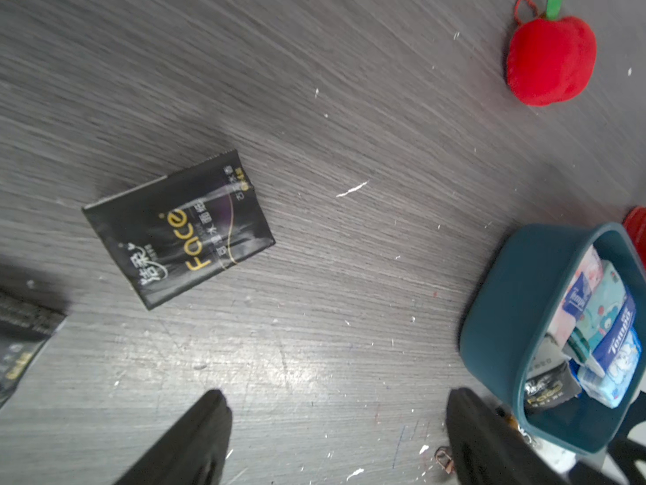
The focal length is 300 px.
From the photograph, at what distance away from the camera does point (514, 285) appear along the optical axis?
0.749 ft

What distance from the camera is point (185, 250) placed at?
13.0cm

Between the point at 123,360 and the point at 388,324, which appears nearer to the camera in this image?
the point at 123,360

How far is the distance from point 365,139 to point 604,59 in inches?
11.35

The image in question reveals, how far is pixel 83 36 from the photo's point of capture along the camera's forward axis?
0.12 meters

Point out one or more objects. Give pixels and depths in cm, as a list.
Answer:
- dark blue pack (617,332): 26.5 cm

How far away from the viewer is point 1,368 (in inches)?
4.38

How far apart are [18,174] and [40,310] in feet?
0.17

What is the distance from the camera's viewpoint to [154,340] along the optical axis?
0.15 m

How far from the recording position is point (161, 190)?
122 millimetres

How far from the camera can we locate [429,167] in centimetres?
20.9

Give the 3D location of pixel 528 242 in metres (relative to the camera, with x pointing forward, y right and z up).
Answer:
(0.239, 0.169, 0.000)

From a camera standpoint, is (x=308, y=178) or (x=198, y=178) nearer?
(x=198, y=178)

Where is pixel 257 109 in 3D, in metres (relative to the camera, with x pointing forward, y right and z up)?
(0.152, -0.033, 0.064)

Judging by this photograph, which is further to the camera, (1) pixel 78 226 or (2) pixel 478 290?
(2) pixel 478 290

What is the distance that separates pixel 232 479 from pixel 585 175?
409 millimetres

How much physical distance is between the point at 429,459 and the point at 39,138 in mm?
351

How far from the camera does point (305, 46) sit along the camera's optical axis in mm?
156
